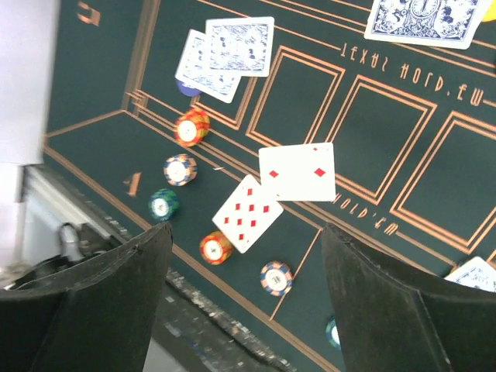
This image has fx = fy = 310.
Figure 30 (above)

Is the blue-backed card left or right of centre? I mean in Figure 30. Right.
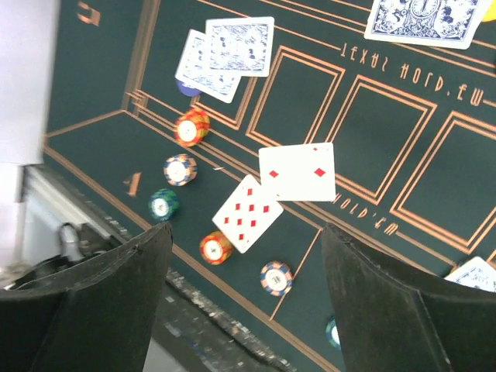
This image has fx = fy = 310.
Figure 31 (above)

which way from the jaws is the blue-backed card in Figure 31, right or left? Right.
